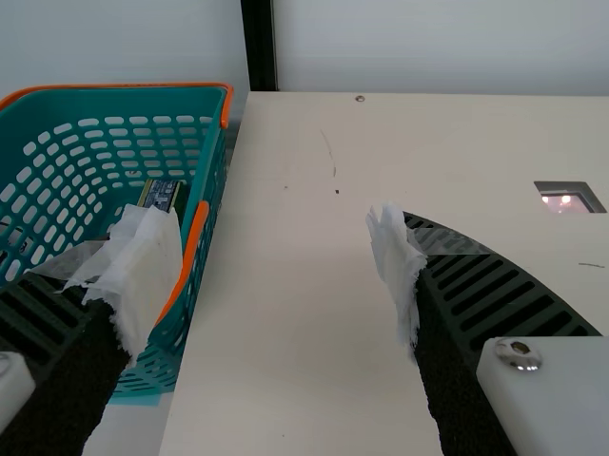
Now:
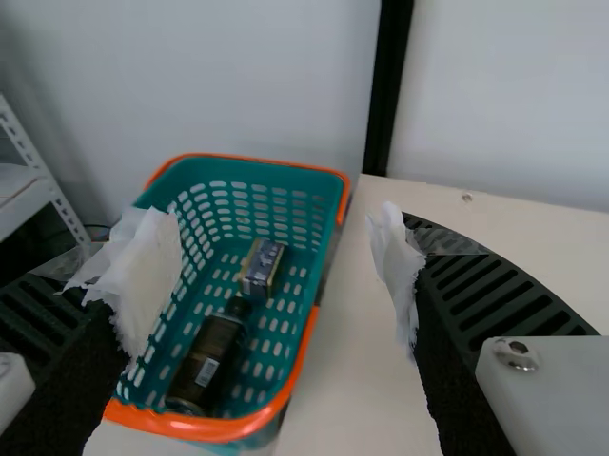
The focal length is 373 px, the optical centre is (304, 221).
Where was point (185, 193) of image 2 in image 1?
[46, 134]
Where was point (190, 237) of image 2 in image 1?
[66, 187]
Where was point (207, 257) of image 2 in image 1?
[95, 211]
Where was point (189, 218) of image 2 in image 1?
[59, 164]
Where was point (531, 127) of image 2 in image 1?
[408, 16]
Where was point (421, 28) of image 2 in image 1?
out of view
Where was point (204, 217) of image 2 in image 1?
[80, 164]
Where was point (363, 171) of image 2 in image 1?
[251, 88]
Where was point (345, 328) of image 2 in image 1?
[248, 232]
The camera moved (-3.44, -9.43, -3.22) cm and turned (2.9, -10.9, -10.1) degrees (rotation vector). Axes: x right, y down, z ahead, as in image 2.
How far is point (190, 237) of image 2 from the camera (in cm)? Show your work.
Same point in image 1: (66, 187)
Lens distortion: small
With the camera's turn undone = (66, 187) rotated by (-2.9, 10.9, 10.1) degrees = (164, 177)
Shift in y = 177 − 237 = -60 px
Pixels from centre = 177 − 221 = -44 px
Depth = (focal length × move down − pixels from centre × move ahead) / shift = (373 × (-9.43) − (-44) × (-3.22)) / (-60) = (-3517.39 − 141.68) / (-60) = -3659.07 / (-60) = 61.0 cm
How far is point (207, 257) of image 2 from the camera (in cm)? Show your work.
Same point in image 1: (95, 211)
Lens distortion: small
With the camera's turn undone = (95, 211) rotated by (-2.9, 10.9, 10.1) degrees = (183, 202)
Shift in y = 202 − 257 = -55 px
Pixels from centre = 202 − 221 = -19 px
Depth = (focal length × move down − pixels from centre × move ahead) / shift = (373 × (-9.43) − (-19) × (-3.22)) / (-55) = (-3517.39 − 61.18) / (-55) = -3578.57 / (-55) = 65.1 cm
